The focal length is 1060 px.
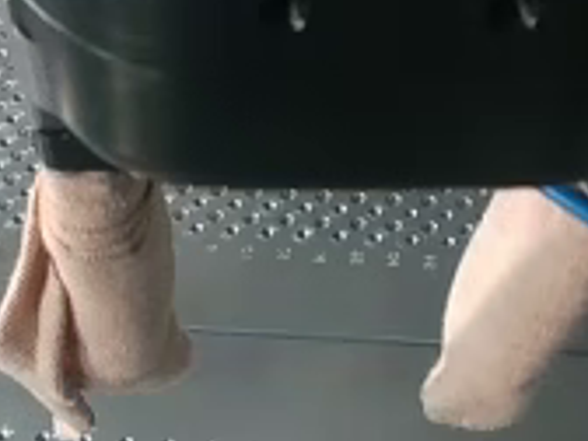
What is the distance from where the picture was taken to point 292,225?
23.39 inches

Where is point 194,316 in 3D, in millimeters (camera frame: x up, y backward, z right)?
(-50, -548, -52)

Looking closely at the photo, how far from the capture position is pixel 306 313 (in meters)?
0.552

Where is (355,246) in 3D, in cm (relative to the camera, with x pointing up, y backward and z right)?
(-1.5, -58.5, 3.4)

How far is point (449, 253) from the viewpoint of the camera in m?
0.584

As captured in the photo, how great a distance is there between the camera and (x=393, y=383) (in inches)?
20.65

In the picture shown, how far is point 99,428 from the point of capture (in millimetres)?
500

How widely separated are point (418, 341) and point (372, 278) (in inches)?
1.81

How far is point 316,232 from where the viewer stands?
0.591 meters

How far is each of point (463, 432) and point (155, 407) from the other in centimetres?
14.9

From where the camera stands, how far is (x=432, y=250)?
0.585 metres

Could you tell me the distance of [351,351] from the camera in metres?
0.537

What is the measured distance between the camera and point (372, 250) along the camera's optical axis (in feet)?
1.916

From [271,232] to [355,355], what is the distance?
93mm

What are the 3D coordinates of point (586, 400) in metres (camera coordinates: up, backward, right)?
(-0.089, -0.522, 0.143)
